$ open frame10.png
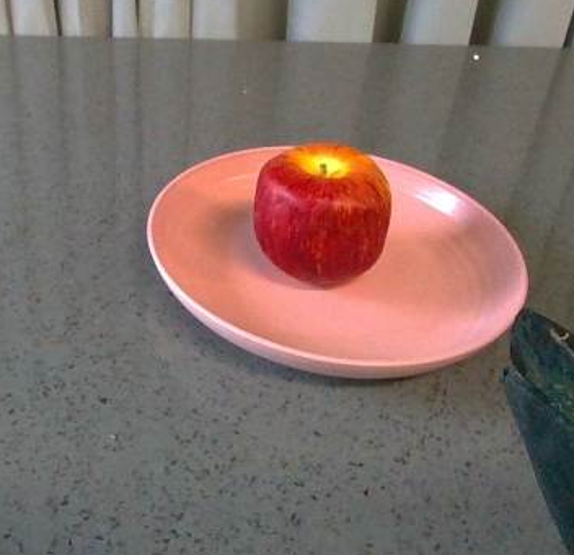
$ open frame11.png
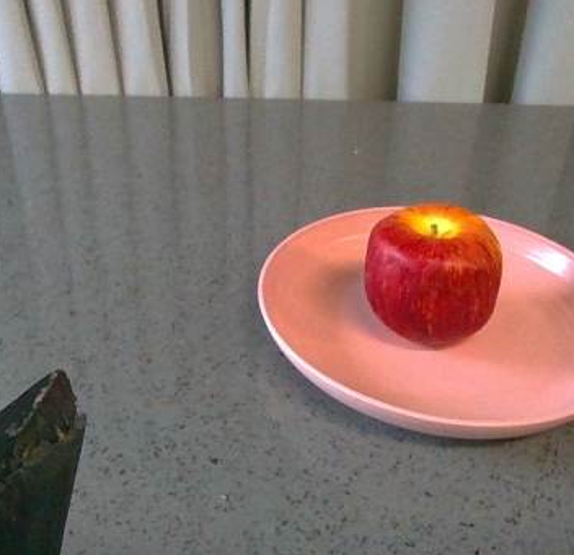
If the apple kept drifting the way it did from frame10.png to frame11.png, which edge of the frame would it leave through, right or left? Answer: right
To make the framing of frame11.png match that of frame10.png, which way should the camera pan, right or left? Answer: right
